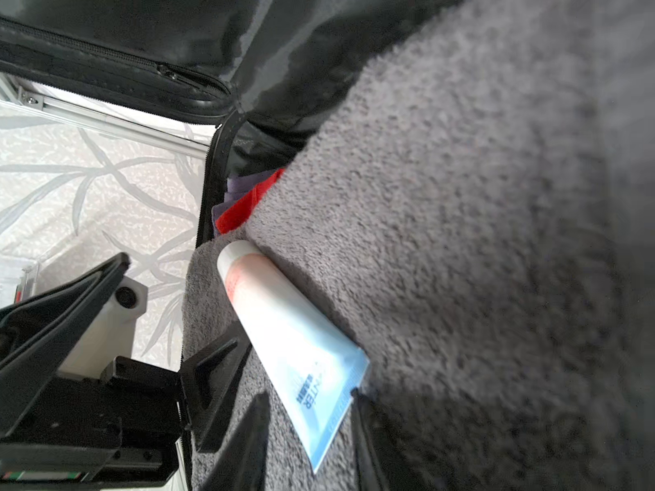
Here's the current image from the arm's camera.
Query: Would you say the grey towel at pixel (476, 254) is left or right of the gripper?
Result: right
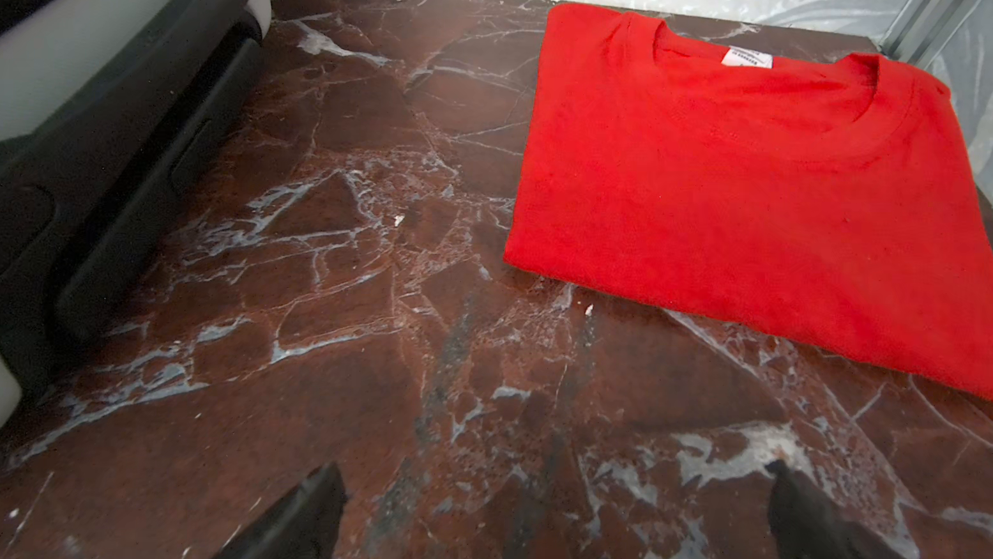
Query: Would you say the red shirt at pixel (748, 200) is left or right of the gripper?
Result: right
